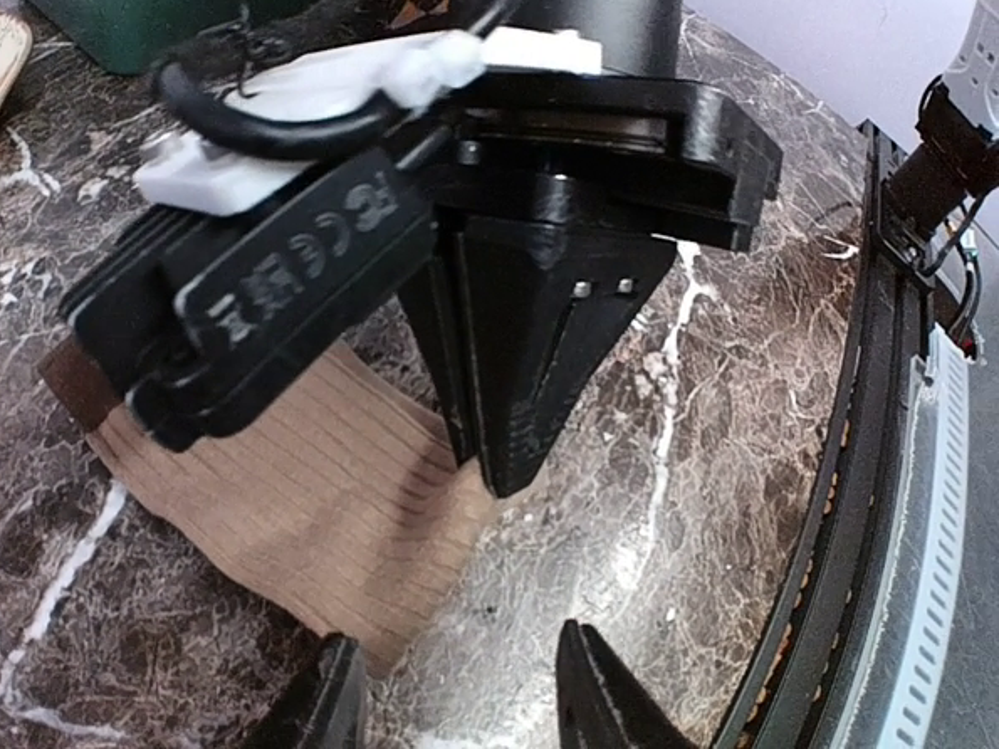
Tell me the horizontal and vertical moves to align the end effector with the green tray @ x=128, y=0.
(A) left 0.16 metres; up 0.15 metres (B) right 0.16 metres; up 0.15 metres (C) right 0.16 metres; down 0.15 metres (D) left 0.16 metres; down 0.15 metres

(A)

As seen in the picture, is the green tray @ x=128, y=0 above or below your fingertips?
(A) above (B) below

(A)

